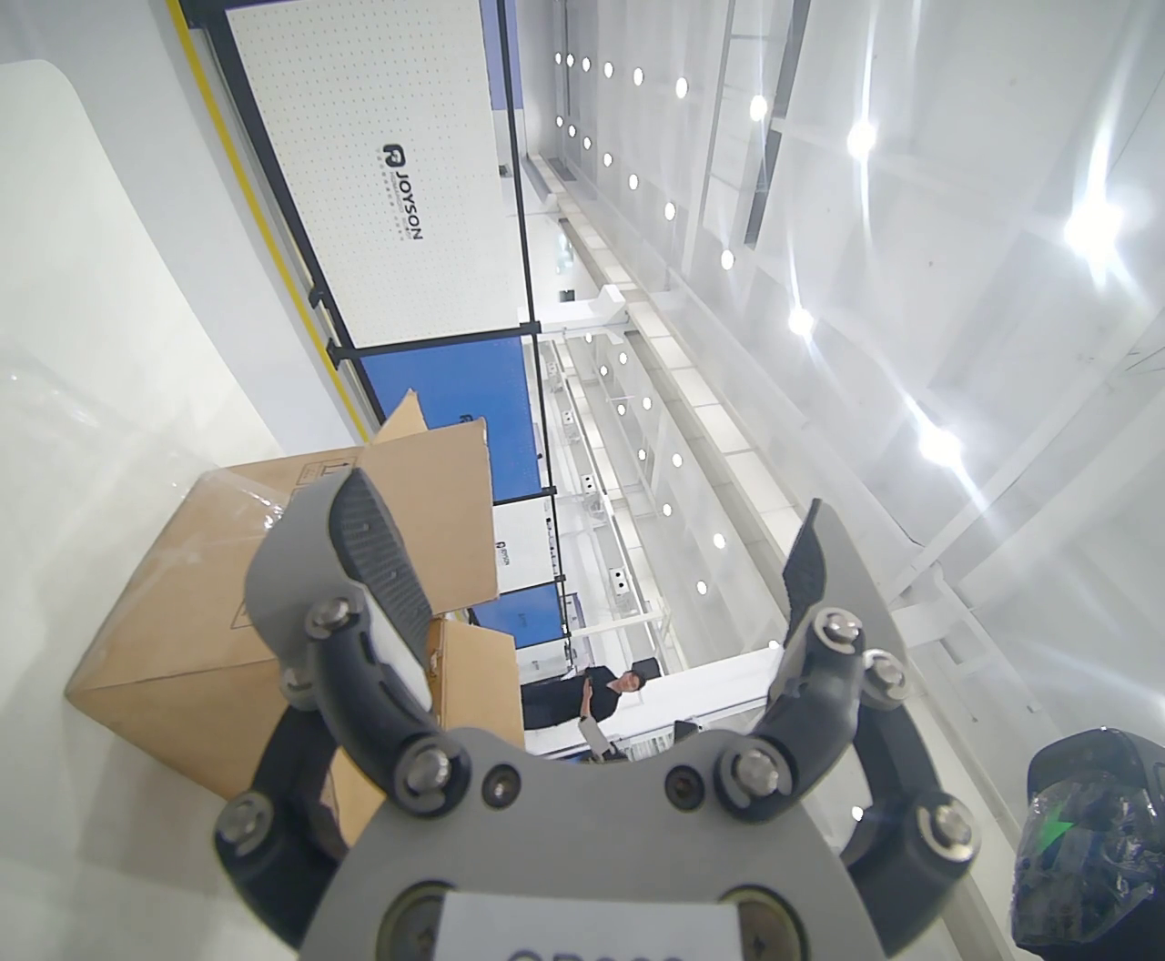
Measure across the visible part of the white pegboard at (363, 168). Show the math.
Physical size ≈ 92.7 cm
Edges: (285, 180), (494, 150)
Apparent size = √((494 − 285)² + (180 − 150)²) = 211 px
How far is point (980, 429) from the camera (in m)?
2.627
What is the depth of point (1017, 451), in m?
2.423
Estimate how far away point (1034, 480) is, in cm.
243.8
